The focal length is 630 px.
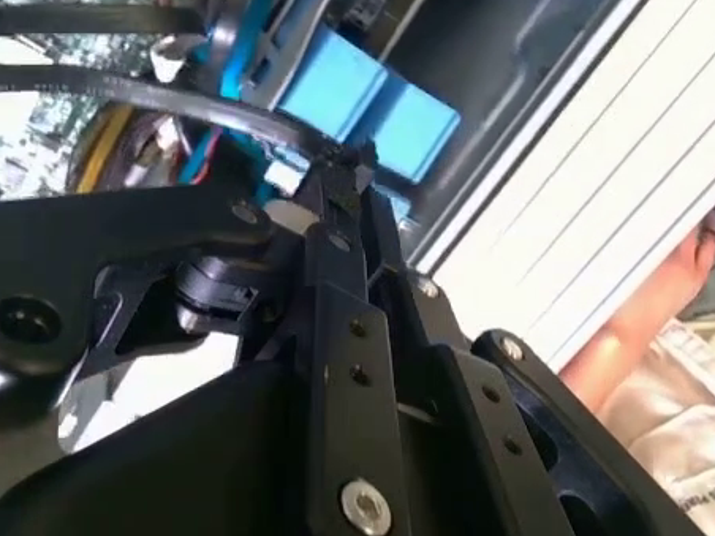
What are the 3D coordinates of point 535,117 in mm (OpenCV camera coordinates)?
(54, -46, 190)

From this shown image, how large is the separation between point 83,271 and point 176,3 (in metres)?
0.238

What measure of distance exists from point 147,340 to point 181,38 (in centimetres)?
15.2

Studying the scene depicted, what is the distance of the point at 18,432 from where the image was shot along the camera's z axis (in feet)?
0.217

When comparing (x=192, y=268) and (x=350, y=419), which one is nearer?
(x=350, y=419)

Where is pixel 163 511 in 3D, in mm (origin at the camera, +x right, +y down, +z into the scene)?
(-19, 24, 62)

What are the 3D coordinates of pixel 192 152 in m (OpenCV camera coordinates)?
(-0.063, -0.044, 0.235)

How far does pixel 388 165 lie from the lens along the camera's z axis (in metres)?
0.198

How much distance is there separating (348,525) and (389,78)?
153 mm

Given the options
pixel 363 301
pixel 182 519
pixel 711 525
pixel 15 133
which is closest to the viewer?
pixel 182 519

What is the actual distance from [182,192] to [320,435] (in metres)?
0.052

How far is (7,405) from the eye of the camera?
0.212 feet

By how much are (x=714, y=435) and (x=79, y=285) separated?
2.195 feet

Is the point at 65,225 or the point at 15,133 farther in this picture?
the point at 15,133

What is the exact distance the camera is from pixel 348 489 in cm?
6.7

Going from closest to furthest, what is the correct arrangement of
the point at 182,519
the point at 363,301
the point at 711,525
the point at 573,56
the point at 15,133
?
1. the point at 182,519
2. the point at 363,301
3. the point at 573,56
4. the point at 15,133
5. the point at 711,525

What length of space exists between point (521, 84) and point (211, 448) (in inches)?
6.77

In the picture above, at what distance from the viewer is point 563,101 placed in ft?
0.618

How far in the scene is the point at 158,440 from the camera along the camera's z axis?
6.9 centimetres

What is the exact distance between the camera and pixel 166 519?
0.203 feet

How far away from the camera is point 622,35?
0.593ft

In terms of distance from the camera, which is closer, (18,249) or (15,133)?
(18,249)

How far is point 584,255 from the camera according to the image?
459mm
